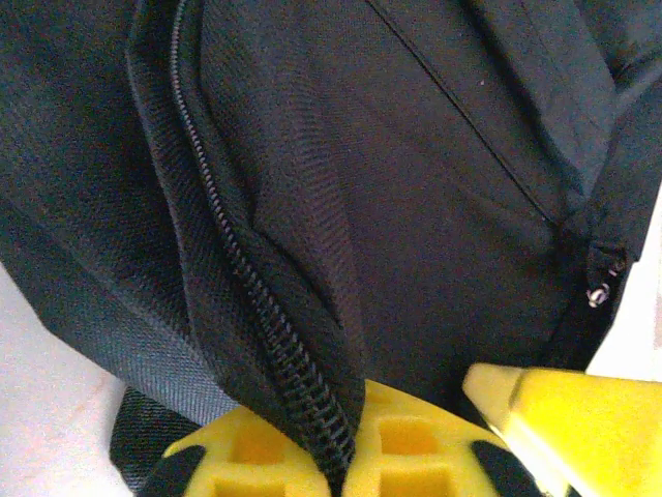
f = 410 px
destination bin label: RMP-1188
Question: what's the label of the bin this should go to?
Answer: the destination bin label is RMP-1188.

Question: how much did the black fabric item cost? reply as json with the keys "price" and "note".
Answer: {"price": null, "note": "can't tell the price from the photo"}

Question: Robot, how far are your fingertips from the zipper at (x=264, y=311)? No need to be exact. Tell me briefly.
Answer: The fingertips are 3 cm from the zipper at (x=264, y=311).

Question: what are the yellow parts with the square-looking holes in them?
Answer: they look like the fingers of the gripper.

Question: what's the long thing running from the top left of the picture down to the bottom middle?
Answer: a black zipper

